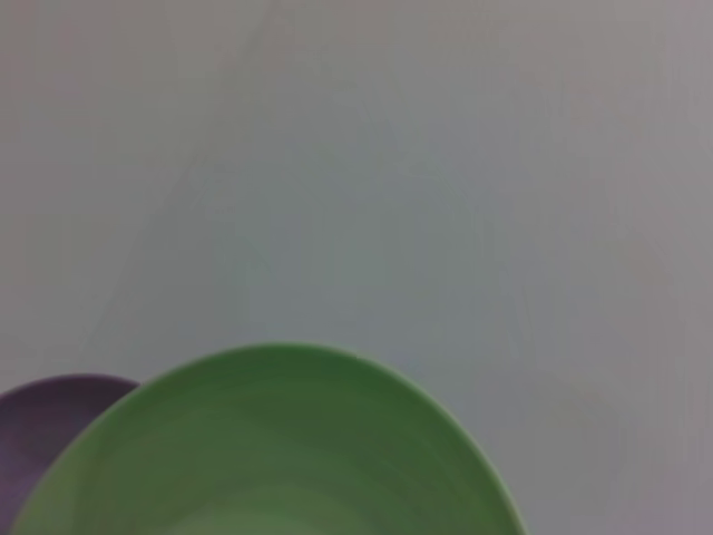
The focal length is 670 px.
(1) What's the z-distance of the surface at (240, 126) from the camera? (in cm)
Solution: 68
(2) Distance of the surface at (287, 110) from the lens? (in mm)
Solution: 678
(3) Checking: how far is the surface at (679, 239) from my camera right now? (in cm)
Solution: 57
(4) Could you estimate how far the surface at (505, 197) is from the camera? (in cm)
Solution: 61
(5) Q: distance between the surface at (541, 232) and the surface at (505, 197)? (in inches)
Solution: 2
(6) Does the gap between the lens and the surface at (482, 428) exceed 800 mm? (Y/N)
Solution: N.
